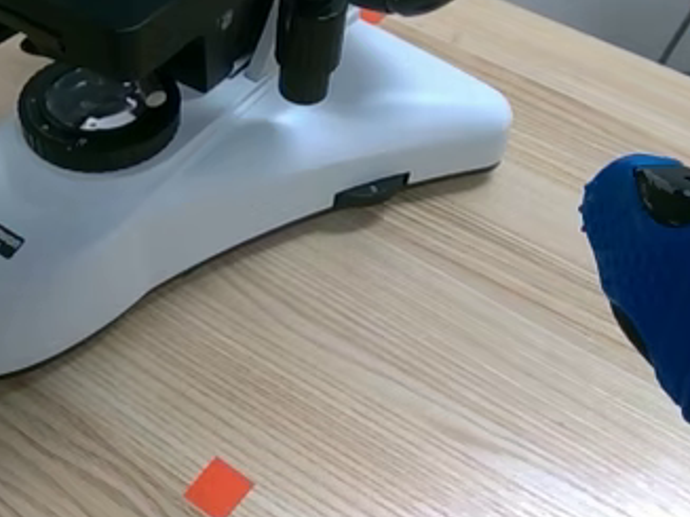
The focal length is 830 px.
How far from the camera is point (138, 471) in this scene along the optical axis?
1.069ft

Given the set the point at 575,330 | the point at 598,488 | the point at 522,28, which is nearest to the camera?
the point at 598,488

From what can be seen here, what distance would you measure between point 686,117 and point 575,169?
0.337ft

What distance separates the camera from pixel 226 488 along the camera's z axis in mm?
327

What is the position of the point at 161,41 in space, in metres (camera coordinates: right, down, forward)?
(-0.049, -0.058, 0.213)

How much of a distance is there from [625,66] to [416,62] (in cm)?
18.8

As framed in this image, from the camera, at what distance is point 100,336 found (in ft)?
1.179

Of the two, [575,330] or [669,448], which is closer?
[669,448]

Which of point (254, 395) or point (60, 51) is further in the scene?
point (254, 395)

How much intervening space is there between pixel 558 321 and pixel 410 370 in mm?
79

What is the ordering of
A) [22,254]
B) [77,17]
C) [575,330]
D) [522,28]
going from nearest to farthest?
[77,17], [22,254], [575,330], [522,28]

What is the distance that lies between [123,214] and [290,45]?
0.095 metres

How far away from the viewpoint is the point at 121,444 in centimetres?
33.2

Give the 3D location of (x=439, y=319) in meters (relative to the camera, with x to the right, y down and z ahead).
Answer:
(0.044, 0.027, 0.389)

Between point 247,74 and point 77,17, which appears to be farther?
point 247,74

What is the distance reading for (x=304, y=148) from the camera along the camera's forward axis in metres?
0.377

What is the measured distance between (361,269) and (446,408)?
8.0 centimetres

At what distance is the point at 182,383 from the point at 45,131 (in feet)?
0.385

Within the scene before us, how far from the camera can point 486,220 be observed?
1.420 ft

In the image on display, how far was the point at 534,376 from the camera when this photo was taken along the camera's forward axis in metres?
0.376

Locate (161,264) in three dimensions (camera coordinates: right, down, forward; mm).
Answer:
(-79, 2, 357)

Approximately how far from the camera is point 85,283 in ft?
1.058

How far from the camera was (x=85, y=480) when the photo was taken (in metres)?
0.321
